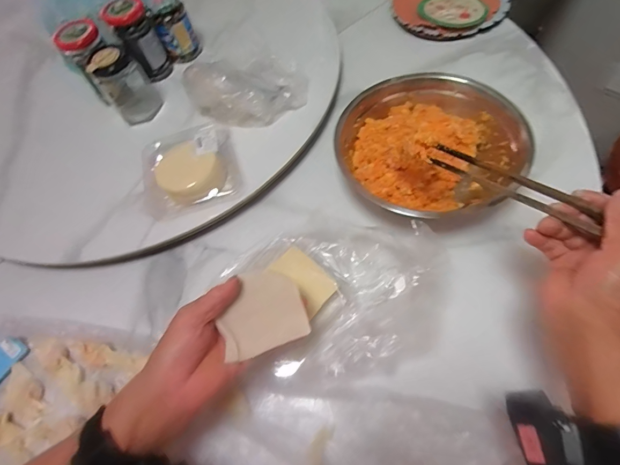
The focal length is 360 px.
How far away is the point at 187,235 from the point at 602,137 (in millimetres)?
1333

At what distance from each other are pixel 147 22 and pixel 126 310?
17.36 inches

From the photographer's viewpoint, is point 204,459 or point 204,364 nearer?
point 204,364

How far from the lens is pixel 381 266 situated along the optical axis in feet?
1.489

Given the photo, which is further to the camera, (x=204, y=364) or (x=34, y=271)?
(x=34, y=271)

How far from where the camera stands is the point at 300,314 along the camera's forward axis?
34.1cm

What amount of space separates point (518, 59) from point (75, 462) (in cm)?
76.5

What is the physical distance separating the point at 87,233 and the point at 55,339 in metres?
0.140

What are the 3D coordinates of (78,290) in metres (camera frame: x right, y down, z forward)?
(-0.312, 0.078, 0.487)

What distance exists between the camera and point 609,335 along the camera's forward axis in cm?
24.8

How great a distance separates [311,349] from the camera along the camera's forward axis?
41.0 centimetres

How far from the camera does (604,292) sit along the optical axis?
25.3cm

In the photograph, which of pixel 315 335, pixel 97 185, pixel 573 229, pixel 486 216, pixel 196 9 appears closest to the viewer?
pixel 573 229

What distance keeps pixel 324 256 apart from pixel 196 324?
0.652 feet

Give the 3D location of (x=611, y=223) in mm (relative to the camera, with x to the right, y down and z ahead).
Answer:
(218, -6, 267)

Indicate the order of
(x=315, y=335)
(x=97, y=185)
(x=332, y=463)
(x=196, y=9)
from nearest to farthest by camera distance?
(x=332, y=463) → (x=315, y=335) → (x=97, y=185) → (x=196, y=9)

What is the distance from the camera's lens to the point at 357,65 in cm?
65.4

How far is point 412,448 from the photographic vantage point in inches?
13.83

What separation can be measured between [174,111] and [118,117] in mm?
100

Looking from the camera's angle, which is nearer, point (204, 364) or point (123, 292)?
point (204, 364)

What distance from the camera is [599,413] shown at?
24.3 cm

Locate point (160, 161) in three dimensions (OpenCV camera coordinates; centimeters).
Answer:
(-20.9, -9.9, 50.5)

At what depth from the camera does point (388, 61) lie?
2.213ft
